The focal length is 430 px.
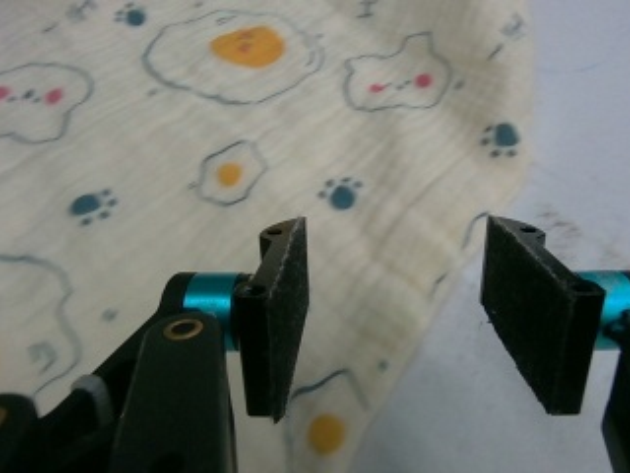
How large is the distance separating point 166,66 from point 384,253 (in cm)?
14.2

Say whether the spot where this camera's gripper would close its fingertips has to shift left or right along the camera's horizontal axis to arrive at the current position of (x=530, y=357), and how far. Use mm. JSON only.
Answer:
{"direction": "right", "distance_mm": 23}

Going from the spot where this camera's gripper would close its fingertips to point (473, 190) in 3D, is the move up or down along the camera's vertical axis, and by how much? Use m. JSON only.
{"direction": "up", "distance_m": 0.025}

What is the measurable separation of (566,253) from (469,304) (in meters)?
0.045

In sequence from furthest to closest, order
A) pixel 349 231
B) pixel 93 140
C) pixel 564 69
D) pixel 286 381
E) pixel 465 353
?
pixel 564 69
pixel 93 140
pixel 349 231
pixel 465 353
pixel 286 381

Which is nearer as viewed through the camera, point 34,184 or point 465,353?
point 465,353

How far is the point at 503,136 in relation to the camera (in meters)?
0.183

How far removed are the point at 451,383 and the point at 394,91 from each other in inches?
5.34

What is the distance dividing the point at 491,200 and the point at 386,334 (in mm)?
71

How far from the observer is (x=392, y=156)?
176 mm

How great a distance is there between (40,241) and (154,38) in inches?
4.86

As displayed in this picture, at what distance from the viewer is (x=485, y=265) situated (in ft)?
0.335

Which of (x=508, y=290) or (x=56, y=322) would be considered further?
(x=56, y=322)

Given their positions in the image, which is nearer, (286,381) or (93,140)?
(286,381)

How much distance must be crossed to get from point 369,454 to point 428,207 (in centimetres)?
8.8

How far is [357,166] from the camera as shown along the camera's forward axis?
173mm

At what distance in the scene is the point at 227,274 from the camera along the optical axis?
0.084 meters

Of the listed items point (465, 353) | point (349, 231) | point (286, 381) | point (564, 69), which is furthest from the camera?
point (564, 69)

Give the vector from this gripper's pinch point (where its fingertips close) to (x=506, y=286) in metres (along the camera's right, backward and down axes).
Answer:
(0.022, 0.023, 0.004)

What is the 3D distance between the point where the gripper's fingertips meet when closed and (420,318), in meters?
0.035

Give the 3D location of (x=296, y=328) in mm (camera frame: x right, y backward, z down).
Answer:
(-4, -91, 19)

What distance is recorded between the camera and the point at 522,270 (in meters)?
0.081

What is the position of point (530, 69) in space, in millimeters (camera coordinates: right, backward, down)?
(111, -211, -86)

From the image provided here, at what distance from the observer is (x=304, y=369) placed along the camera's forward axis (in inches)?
4.98

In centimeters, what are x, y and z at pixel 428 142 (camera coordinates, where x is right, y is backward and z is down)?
(4.9, -18.0, -4.0)

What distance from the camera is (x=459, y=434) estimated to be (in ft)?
0.378

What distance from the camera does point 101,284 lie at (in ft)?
0.471
